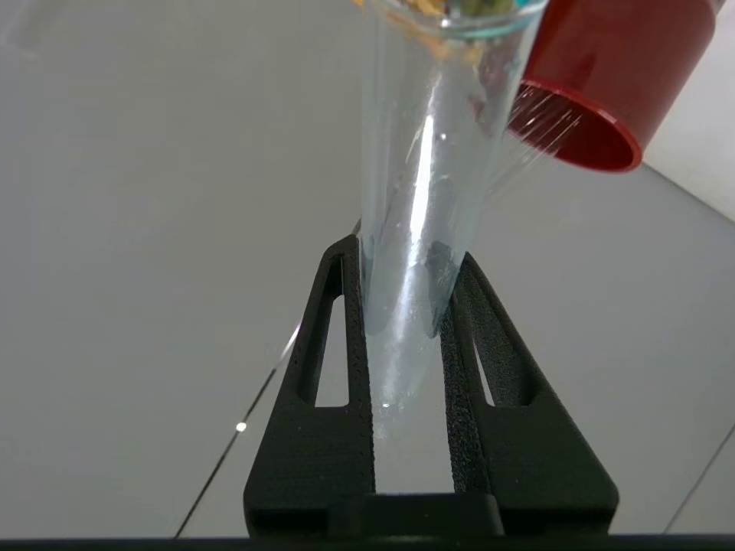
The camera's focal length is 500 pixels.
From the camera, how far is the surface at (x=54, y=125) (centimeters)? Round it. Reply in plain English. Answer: The z-distance from the camera to the surface at (x=54, y=125) is 41 centimeters.
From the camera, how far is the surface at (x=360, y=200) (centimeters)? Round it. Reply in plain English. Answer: The z-distance from the camera to the surface at (x=360, y=200) is 44 centimeters.
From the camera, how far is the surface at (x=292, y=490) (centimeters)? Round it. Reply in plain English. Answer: The z-distance from the camera to the surface at (x=292, y=490) is 7 centimeters.
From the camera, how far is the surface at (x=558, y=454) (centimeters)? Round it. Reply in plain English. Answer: The z-distance from the camera to the surface at (x=558, y=454) is 7 centimeters.
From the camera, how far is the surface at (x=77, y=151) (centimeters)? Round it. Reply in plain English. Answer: The z-distance from the camera to the surface at (x=77, y=151) is 41 centimeters.
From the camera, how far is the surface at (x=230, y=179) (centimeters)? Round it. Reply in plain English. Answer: The z-distance from the camera to the surface at (x=230, y=179) is 42 centimeters.
